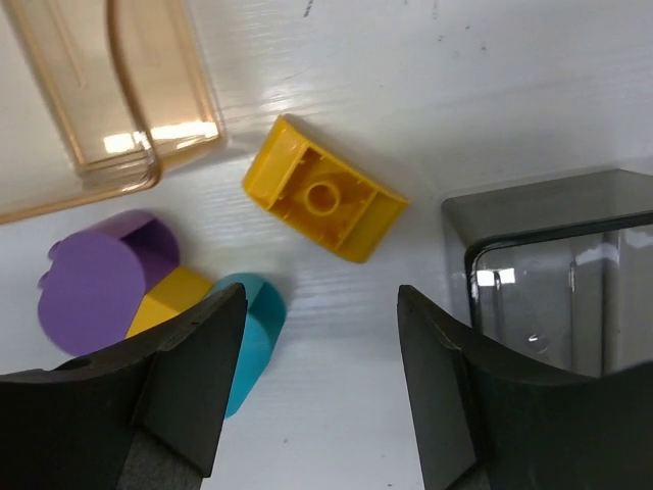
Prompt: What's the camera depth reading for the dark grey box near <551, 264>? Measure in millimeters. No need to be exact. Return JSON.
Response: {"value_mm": 172}

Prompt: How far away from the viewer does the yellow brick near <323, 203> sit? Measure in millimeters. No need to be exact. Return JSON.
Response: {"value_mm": 153}

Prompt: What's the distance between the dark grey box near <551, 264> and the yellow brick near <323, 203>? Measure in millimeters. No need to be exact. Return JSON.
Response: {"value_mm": 103}

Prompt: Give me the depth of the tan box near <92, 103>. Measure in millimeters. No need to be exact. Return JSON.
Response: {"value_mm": 165}

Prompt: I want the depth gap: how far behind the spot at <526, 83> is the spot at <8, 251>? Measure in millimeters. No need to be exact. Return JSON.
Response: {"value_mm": 43}

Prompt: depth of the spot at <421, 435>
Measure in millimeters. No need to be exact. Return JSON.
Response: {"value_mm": 108}

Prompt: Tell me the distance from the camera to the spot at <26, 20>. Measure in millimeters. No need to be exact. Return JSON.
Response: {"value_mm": 157}

